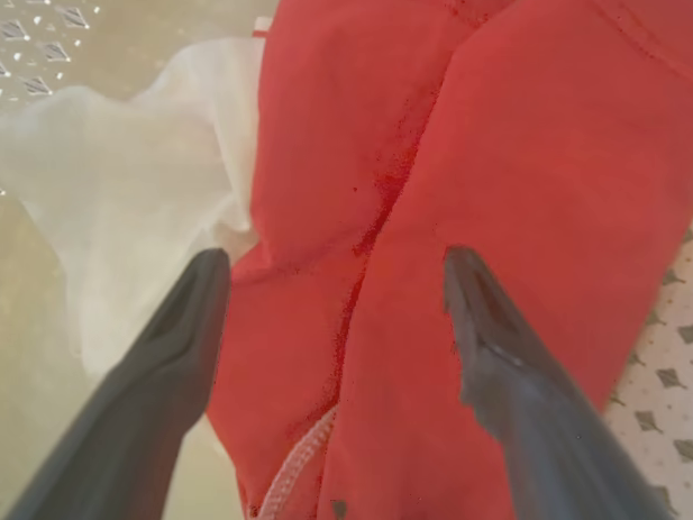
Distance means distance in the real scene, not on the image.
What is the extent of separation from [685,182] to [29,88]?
0.182m

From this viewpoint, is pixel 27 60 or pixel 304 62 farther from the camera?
pixel 27 60

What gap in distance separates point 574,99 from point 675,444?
80mm

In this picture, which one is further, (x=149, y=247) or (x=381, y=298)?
(x=149, y=247)

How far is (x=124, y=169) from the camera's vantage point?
170 millimetres

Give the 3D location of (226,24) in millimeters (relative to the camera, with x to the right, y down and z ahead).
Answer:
(-42, -82, 184)

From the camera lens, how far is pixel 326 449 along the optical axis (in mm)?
144

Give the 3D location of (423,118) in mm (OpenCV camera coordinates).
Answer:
(19, -34, 132)

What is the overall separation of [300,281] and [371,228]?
0.022 m

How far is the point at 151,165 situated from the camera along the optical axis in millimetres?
168

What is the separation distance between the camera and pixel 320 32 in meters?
0.125

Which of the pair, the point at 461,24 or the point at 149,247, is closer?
the point at 461,24

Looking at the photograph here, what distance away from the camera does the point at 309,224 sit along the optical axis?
139 mm

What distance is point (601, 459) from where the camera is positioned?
6.7 centimetres

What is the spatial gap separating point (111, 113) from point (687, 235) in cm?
16.1

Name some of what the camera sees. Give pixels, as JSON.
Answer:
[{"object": "clothing", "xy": [426, 203]}]

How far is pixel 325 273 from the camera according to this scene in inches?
5.63

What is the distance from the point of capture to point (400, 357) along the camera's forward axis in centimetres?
13.7
